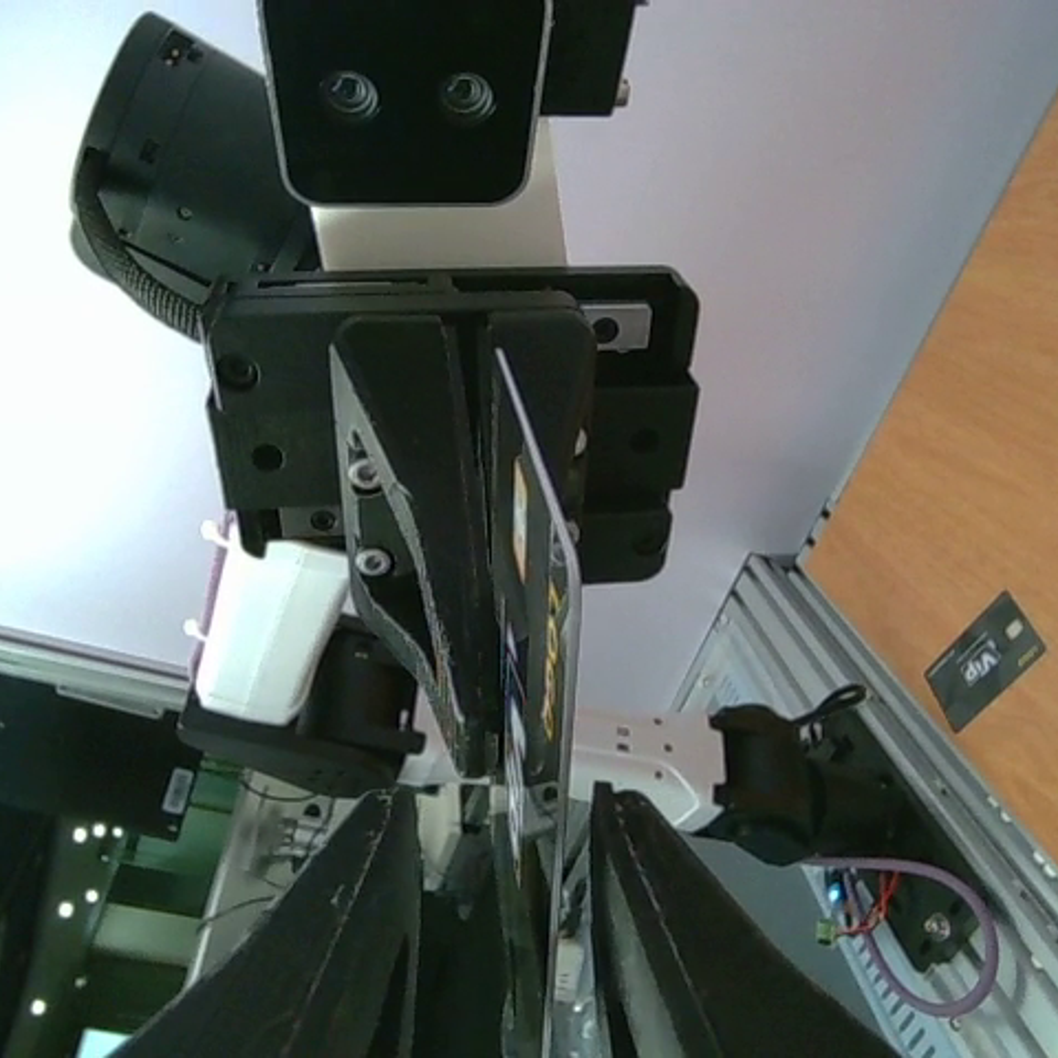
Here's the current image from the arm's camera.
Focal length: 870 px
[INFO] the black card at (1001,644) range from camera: 54 cm
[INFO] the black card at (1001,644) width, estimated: 5 cm
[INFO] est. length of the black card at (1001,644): 8 cm
